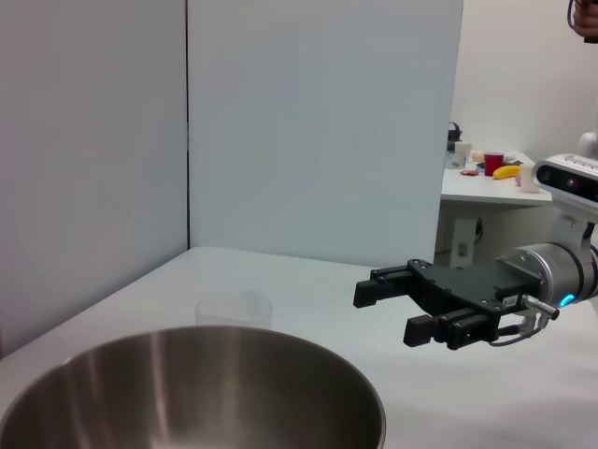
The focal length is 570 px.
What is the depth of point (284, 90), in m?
0.845
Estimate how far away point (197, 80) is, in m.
0.873
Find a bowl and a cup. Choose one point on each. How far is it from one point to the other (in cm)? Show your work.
Bowl: pixel (186, 394), depth ≈ 43.6 cm
Cup: pixel (233, 309), depth ≈ 52.3 cm
Gap across the image ≈ 5.8 cm
Depth gap = 52.3 − 43.6 = 8.7 cm
Total distance = √(gap across the image² + depth gap²) = √(5.8² + 8.7²) = 10.5 cm
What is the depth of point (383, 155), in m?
0.836
